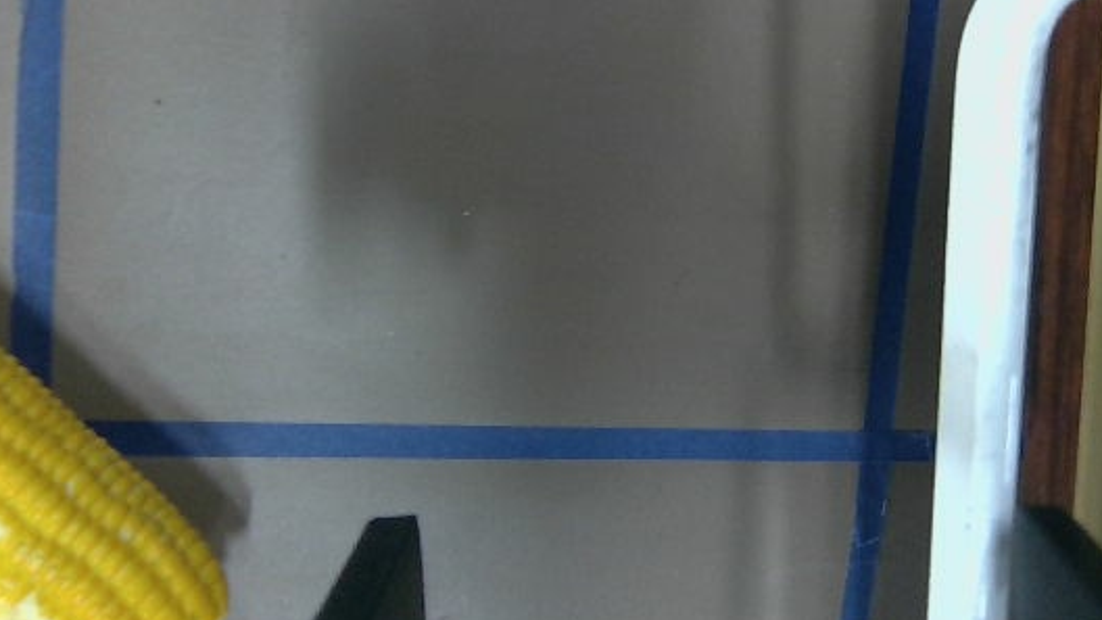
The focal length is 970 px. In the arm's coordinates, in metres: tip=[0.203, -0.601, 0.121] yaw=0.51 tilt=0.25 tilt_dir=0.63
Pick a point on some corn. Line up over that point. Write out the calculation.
Corn: pixel (88, 579)
Where the gripper would land: (574, 347)
Error right in the image ≈ -0.120 m
Error up in the image ≈ -0.034 m
Image right, in the arm's axes = (cos(yaw), sin(yaw)) = (cos(0.51), sin(0.51)) = (0.873, 0.488)
Image up, in the arm's axes = (-sin(yaw), cos(yaw)) = (-0.488, 0.873)
Move = error right × image right + error up × image up = -0.120 × (0.873, 0.488) + (-0.034) × (-0.488, 0.873) = (-0.088, -0.088) m
Goal = tip + move = (0.203, -0.601) + (-0.088, -0.088) = (0.115, -0.689) m
Distance to move = √((-0.088)² + (-0.088)²) = 0.124 m
Lined up already (within 0.02 m)? 0.124 ≥ 0.02, so no
